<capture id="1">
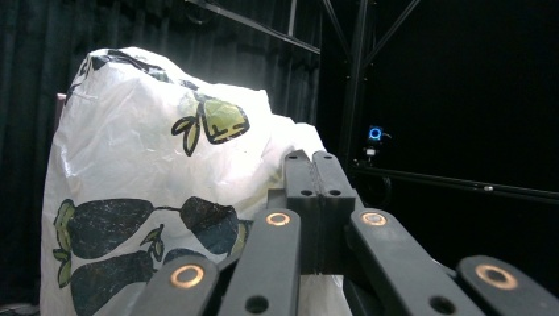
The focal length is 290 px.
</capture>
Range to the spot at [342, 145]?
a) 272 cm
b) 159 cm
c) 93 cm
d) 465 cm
b) 159 cm
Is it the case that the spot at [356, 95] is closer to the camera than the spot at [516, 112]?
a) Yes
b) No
b) No
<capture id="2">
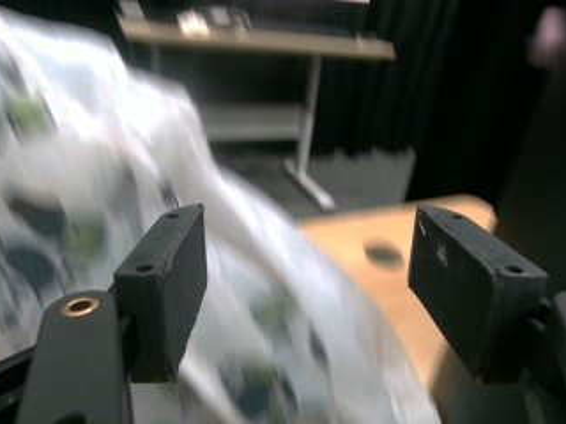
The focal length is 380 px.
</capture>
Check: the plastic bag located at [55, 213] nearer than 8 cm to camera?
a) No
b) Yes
a) No
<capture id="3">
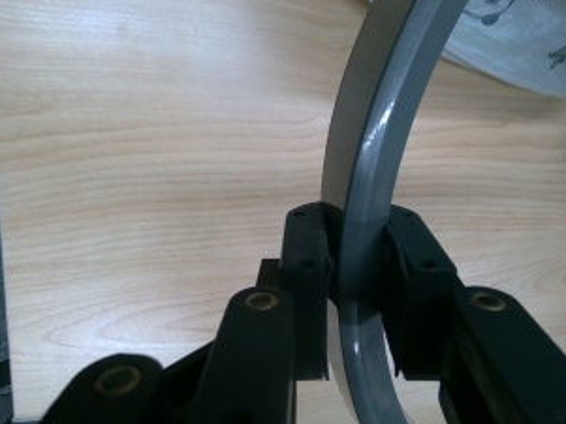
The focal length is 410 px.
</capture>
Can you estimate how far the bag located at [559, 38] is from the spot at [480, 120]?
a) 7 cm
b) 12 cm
a) 7 cm
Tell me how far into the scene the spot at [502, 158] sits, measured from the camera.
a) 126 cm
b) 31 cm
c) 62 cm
b) 31 cm
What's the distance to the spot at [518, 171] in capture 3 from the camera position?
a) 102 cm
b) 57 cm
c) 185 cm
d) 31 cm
d) 31 cm
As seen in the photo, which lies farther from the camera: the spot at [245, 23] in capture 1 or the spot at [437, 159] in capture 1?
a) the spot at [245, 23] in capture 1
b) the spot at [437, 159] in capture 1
a) the spot at [245, 23] in capture 1
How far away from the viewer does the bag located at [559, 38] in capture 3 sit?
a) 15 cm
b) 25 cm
b) 25 cm
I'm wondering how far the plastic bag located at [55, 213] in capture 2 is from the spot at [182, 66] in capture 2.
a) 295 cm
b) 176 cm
b) 176 cm
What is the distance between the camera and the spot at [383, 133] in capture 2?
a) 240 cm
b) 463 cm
a) 240 cm
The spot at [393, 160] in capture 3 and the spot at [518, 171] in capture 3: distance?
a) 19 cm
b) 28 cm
b) 28 cm
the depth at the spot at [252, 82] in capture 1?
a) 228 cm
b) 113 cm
a) 228 cm
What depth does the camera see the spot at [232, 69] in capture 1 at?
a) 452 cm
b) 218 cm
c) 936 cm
b) 218 cm
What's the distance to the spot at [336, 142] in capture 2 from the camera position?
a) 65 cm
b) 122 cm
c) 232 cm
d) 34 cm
c) 232 cm
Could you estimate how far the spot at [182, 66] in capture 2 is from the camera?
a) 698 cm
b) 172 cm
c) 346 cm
b) 172 cm
